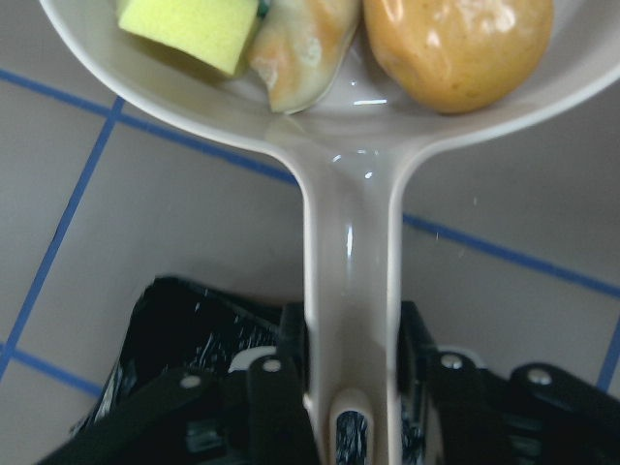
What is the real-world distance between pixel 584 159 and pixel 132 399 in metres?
0.415

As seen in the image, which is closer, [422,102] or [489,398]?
[489,398]

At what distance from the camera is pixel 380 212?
16.0cm

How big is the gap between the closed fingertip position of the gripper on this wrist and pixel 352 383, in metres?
0.017

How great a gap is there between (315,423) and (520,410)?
7.6 cm

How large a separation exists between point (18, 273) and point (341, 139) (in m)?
0.412

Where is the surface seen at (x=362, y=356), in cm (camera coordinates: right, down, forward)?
(1.6, 4.5, 16.3)

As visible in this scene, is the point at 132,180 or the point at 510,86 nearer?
the point at 510,86

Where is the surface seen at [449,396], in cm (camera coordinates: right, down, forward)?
(2.9, 3.6, 9.9)

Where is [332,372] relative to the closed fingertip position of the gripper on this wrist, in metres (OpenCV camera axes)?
(-0.006, 0.012, 0.003)

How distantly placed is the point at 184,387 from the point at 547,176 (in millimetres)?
383

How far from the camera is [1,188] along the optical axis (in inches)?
18.04

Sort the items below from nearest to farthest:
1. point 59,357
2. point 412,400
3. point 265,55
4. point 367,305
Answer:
point 412,400
point 367,305
point 265,55
point 59,357

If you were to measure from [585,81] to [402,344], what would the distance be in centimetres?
10.8

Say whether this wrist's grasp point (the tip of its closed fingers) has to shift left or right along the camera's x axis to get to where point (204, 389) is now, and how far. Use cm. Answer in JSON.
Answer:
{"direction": "left", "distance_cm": 3.7}

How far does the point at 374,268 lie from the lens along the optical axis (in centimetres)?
16.2

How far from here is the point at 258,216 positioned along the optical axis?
427mm

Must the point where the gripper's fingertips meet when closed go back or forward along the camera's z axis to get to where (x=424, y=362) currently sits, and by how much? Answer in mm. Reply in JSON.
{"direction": "back", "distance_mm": 40}

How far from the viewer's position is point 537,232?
39.1cm

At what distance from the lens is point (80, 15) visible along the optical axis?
165 mm

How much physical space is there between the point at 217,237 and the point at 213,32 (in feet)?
0.874

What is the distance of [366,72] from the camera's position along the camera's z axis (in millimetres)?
208

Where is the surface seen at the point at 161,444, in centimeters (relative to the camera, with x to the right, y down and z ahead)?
(-3.2, 4.4, 9.2)

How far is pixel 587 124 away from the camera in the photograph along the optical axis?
40.0cm

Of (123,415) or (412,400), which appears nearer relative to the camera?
(123,415)

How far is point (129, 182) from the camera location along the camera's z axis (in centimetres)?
44.7

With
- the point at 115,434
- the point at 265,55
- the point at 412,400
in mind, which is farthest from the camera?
the point at 265,55
